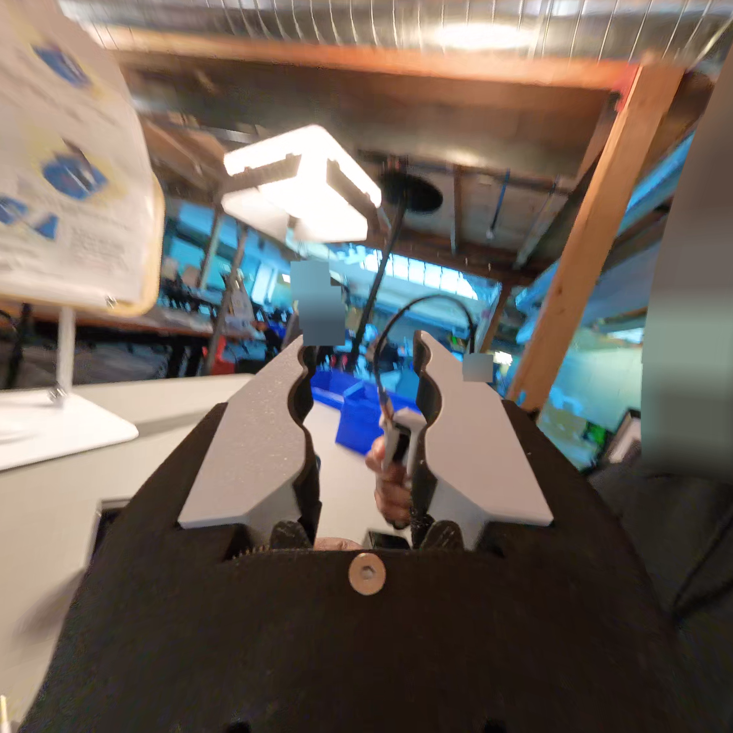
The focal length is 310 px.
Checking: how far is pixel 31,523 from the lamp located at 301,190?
56.5 centimetres
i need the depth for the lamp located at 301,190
55.9 centimetres
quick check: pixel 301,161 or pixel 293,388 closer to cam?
Pixel 293,388
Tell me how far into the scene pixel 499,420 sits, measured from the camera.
8.5 centimetres
